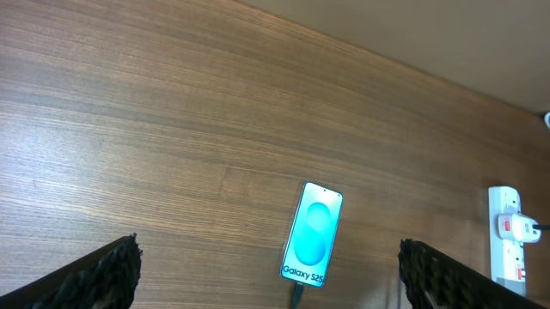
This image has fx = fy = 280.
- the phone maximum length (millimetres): 144
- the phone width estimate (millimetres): 70
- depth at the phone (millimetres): 418
